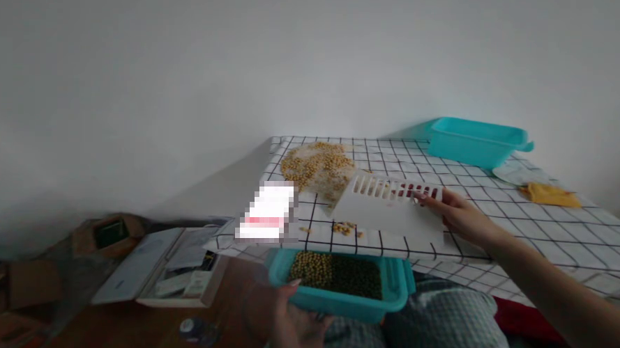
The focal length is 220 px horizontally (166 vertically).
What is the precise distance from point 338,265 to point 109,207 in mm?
1332

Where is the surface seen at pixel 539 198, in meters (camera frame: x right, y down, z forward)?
(0.443, 0.063, 0.424)

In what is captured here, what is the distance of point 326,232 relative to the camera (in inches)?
14.90

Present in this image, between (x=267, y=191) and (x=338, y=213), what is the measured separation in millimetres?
141

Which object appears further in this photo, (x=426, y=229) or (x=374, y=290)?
(x=374, y=290)

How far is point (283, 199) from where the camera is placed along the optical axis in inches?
16.57

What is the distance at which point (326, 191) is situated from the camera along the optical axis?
451 millimetres

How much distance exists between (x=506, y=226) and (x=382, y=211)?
0.214m

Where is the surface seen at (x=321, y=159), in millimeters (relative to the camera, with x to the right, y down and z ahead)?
(28, -49, 541)

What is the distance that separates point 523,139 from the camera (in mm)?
468

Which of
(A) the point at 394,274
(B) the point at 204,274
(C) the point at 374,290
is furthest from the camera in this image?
(B) the point at 204,274

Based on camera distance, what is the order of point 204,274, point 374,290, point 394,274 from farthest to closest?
1. point 204,274
2. point 374,290
3. point 394,274

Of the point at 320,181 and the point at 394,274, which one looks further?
the point at 320,181

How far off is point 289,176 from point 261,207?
124mm

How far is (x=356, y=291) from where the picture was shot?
1.306 ft

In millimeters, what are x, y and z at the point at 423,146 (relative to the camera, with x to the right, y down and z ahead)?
(324, -102, 612)

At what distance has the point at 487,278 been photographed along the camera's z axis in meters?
0.445

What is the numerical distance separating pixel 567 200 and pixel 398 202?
13.65 inches

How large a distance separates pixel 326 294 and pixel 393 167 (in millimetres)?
360

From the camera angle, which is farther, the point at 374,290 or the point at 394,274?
the point at 374,290

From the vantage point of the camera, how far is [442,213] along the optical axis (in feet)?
1.094

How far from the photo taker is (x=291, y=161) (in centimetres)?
54.6

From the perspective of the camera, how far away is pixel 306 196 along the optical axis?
45.6 cm
